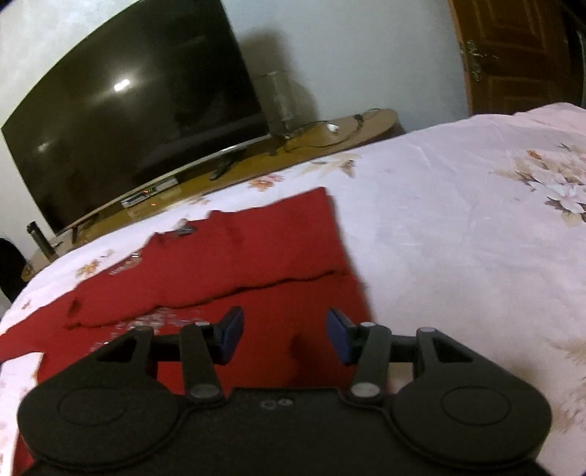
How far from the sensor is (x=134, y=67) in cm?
67.1

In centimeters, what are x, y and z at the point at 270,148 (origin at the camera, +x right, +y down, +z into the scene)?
(-6.6, -37.4, 94.6)

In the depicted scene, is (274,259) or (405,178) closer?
(274,259)

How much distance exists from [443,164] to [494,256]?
0.702 ft

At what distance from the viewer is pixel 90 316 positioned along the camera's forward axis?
0.298 meters

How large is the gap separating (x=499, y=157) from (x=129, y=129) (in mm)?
1086

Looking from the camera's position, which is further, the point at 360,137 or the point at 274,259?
the point at 360,137

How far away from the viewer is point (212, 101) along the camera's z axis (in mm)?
794

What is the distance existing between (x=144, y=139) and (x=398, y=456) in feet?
3.534

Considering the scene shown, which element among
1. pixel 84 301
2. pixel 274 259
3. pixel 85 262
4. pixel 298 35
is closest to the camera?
pixel 274 259

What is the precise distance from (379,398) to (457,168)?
387mm

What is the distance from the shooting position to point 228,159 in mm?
941

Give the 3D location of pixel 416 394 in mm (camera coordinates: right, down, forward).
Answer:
(30, 34, 53)

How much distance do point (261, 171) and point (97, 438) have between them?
2.671ft

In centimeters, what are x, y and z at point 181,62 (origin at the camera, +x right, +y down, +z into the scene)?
(-35.4, -62.5, 69.2)

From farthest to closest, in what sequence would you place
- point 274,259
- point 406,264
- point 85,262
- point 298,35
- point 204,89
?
point 298,35 > point 204,89 > point 85,262 > point 274,259 > point 406,264

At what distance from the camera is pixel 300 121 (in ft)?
3.536

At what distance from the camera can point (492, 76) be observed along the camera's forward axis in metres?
0.799

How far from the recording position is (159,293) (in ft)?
0.962

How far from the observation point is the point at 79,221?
1.009 m

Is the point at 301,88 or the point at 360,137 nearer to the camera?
the point at 360,137

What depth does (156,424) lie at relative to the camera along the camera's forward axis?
1.68 inches

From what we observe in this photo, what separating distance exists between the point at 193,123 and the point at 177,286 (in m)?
0.753
